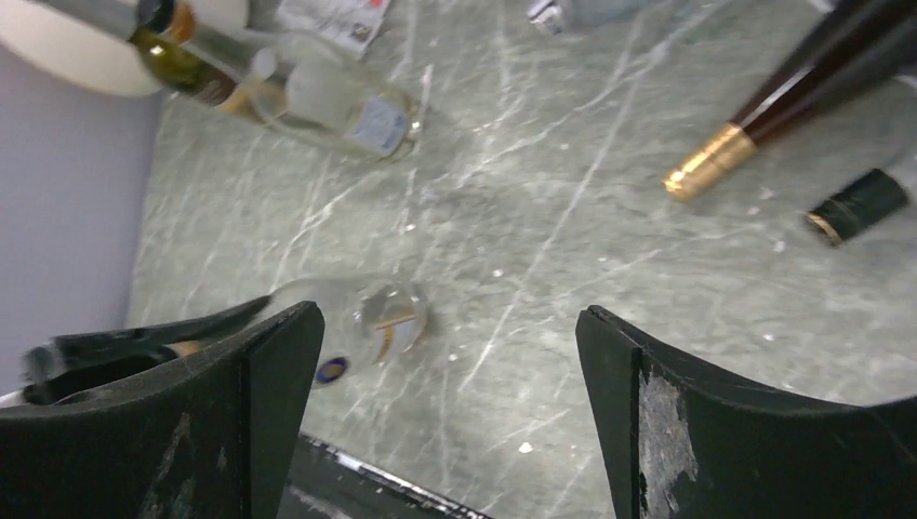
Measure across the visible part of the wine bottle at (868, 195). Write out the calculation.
True size: about 2.8 cm
Endpoints: (858, 178), (882, 219)
Size in pixels = sqrt((882 - 858)^2 + (219 - 178)^2) = 48 px
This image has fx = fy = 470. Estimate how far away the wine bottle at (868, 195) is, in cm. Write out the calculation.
Distance from the camera = focal length * true size / size in pixels = 470 * 2.8 / 48 = 27.4 cm
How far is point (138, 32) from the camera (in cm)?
36.3
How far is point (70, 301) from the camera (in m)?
0.674
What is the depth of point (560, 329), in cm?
41.3
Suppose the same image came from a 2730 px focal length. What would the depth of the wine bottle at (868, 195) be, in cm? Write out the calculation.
Distance from the camera = focal length * true size / size in pixels = 2730 * 2.8 / 48 = 159.2 cm
